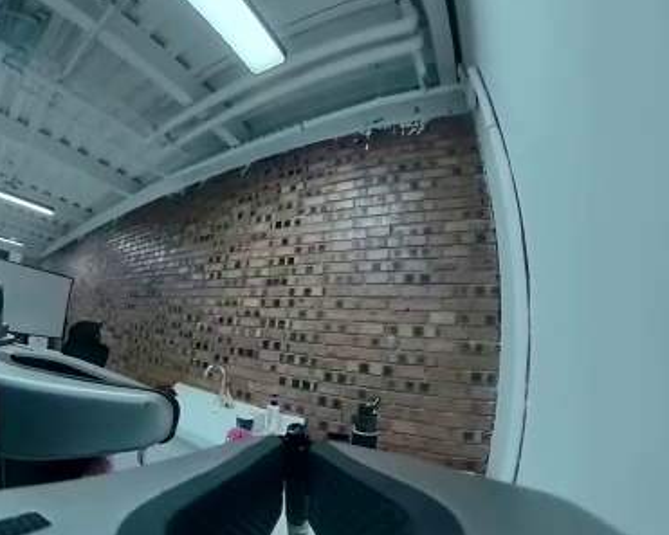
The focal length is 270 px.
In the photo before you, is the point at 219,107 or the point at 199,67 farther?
the point at 219,107

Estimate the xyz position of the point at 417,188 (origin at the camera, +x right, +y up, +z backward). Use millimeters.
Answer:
(406, 392, -1319)

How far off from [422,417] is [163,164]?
3.030 metres

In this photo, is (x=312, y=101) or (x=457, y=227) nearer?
(x=457, y=227)

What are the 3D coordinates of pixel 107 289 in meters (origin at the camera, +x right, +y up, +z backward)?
(-2.455, -0.166, -2.376)

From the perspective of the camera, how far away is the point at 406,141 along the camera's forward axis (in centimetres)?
141.9

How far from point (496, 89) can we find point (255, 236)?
1397mm

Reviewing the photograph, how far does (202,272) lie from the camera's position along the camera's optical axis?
1752 millimetres

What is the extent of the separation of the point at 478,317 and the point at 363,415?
609 millimetres

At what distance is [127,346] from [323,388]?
194.8 centimetres

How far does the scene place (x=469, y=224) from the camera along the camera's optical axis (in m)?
1.172

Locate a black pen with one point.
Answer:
[294, 519]

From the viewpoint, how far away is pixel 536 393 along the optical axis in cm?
53.3

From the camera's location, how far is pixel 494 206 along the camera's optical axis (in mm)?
1093

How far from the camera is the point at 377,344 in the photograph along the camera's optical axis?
117.0 cm

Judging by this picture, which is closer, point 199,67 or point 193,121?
point 199,67

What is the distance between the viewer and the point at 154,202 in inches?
92.72

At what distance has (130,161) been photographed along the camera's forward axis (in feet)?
7.814
